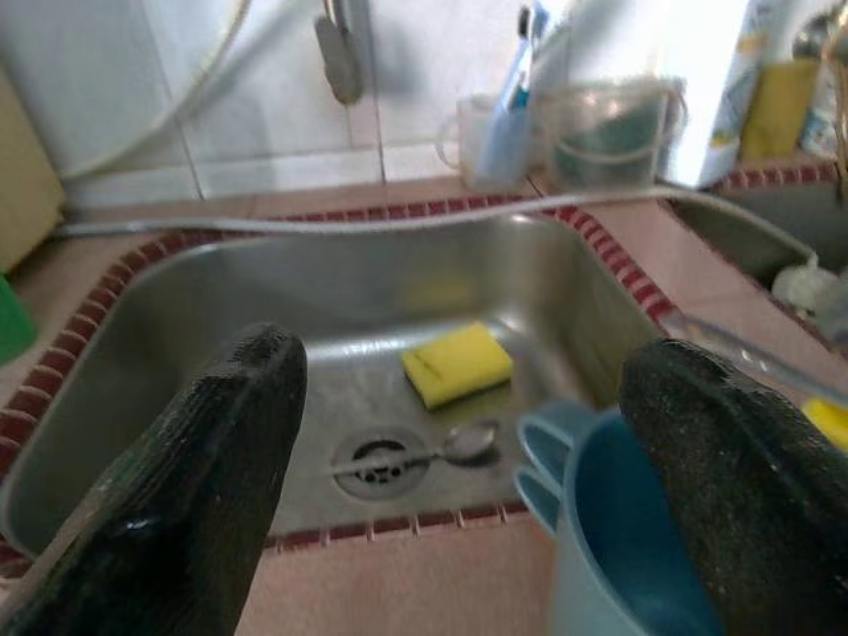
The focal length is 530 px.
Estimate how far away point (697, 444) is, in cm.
7.7
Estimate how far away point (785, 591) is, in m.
0.06
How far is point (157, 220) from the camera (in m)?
0.50
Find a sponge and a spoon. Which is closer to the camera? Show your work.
Sponge: pixel (464, 361), depth ~ 53.4 cm
Spoon: pixel (469, 440), depth ~ 47.7 cm
Comparison: 47.7 < 53.4
Closer: spoon
